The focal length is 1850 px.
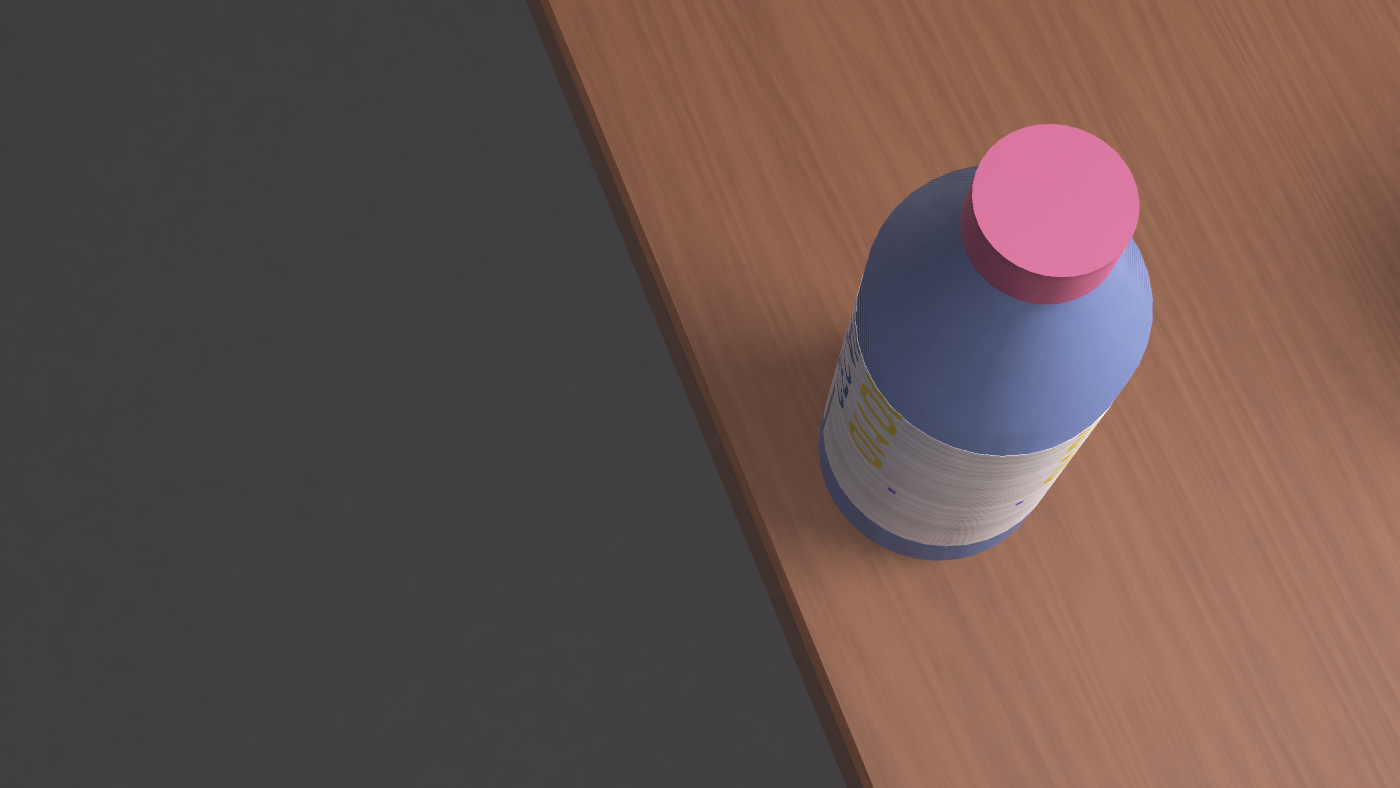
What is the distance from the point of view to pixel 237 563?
1.251 metres

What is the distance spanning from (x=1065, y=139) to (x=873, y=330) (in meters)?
0.058

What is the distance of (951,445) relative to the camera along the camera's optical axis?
0.377 meters

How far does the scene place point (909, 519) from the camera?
43.3 cm

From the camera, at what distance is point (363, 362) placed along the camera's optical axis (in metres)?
1.300

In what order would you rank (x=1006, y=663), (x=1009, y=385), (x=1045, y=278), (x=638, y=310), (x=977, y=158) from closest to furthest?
(x=1045, y=278)
(x=1009, y=385)
(x=1006, y=663)
(x=977, y=158)
(x=638, y=310)

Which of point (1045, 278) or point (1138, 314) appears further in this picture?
point (1138, 314)

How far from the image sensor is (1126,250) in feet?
1.179

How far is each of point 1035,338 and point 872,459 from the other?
2.99 inches

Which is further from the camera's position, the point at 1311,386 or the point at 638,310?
the point at 638,310

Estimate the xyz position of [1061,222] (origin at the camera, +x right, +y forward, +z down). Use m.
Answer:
(0.064, 0.328, -0.030)

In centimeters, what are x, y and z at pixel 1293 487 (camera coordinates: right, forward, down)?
(15.1, 47.0, 2.4)

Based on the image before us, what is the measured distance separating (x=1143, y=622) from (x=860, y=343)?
12.7 centimetres

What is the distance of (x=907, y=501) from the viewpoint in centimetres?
42.1

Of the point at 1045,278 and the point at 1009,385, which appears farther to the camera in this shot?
the point at 1009,385

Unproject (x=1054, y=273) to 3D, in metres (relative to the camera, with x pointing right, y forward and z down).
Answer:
(0.062, 0.325, -0.021)

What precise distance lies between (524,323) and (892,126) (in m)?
0.832

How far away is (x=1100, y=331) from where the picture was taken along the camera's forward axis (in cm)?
35.2

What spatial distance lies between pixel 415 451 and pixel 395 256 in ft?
0.485

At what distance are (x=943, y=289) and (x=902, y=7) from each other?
0.184 meters

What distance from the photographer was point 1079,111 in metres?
0.504

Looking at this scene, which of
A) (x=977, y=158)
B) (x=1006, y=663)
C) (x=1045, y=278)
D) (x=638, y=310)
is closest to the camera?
(x=1045, y=278)

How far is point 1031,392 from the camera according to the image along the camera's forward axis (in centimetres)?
35.6
